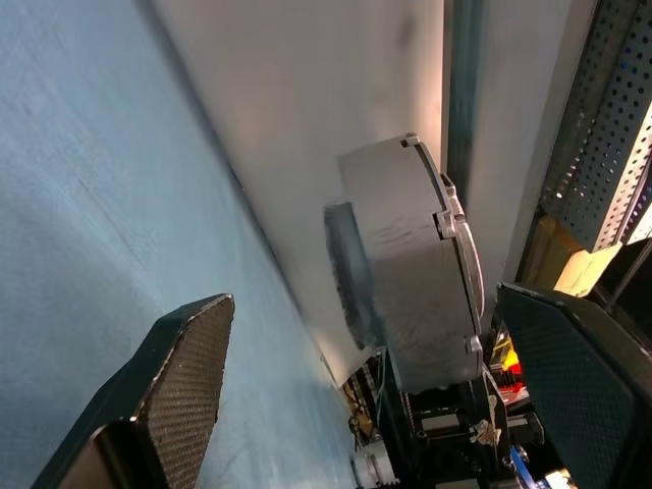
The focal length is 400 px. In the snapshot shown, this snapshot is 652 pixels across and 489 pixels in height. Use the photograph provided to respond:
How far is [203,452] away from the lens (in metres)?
0.084

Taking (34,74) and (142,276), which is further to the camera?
(142,276)

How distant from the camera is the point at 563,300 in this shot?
8.1 cm

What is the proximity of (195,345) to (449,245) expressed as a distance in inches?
2.42

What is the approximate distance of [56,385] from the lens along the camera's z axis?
11.3cm

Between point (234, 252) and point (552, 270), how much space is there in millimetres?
952

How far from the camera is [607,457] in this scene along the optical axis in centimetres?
6.6

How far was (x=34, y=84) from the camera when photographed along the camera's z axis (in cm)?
15.9

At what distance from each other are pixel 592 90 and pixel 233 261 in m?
0.705

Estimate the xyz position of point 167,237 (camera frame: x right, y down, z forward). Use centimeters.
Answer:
(-9.8, -0.6, 24.9)

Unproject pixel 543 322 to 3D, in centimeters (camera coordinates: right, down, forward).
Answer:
(4.6, 1.6, 8.5)

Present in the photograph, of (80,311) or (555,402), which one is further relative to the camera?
(80,311)

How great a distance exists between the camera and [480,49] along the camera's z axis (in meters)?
0.665

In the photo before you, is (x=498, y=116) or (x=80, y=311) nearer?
(x=80, y=311)

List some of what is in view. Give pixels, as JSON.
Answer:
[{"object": "housing", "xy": [413, 276]}]

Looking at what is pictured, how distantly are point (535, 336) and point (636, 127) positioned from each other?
2.619ft

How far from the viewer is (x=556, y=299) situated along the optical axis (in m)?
0.082

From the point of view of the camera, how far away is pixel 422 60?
1.566 ft
